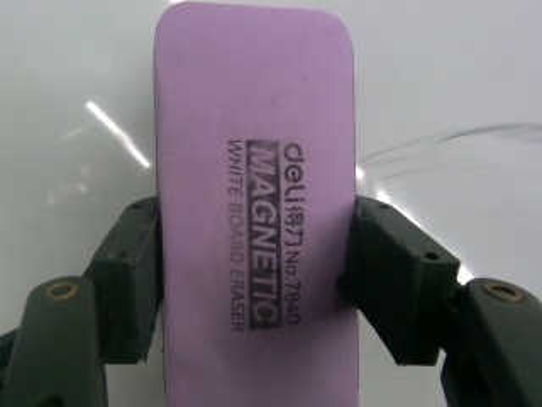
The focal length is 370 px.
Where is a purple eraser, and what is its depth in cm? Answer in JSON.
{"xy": [254, 63], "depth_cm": 8.6}
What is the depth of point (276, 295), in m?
0.090
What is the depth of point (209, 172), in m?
0.086
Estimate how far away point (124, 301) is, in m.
0.070
